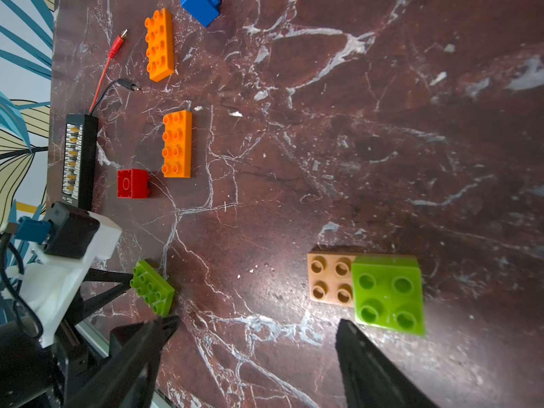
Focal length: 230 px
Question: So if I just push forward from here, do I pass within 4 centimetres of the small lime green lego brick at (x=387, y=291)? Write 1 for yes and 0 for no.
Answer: 0

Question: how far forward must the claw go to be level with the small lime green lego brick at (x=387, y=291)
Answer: ~2.5 centimetres.

